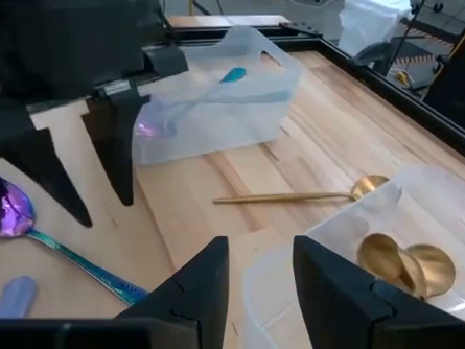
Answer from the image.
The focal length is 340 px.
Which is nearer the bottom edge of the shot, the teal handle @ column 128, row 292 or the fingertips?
the teal handle @ column 128, row 292
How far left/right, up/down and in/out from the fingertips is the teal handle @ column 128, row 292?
83 millimeters left; 90 millimeters down; 95 millimeters forward
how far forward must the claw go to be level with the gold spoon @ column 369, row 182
around 223 millimeters
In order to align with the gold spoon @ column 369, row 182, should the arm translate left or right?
right
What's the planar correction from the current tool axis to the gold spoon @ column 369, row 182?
123 millimeters right; 56 millimeters down
